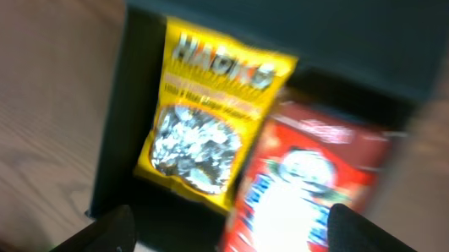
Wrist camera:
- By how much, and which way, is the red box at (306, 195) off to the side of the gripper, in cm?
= 5.1 right
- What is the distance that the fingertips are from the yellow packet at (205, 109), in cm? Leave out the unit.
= 15.1
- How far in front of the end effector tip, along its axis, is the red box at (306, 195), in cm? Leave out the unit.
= 7.1
